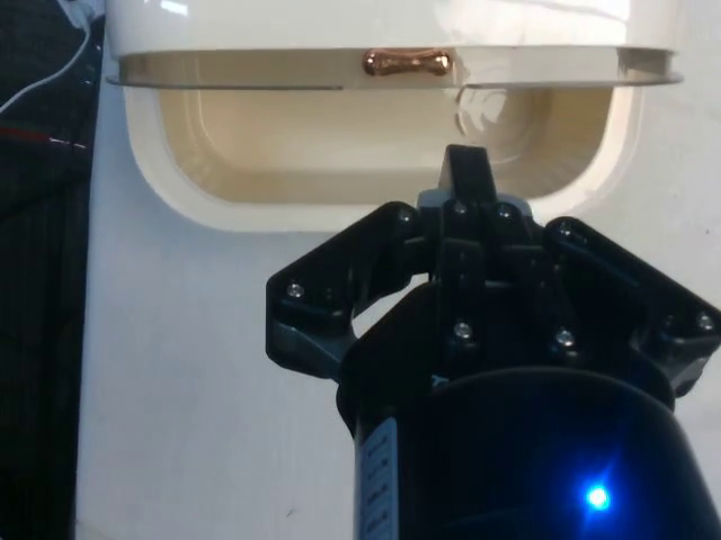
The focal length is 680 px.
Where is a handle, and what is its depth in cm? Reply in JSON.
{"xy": [407, 61], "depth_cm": 33.5}
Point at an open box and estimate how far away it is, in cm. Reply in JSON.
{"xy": [147, 170], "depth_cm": 46.3}
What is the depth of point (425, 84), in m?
0.343
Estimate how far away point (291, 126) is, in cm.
60.1
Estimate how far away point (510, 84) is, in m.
0.348
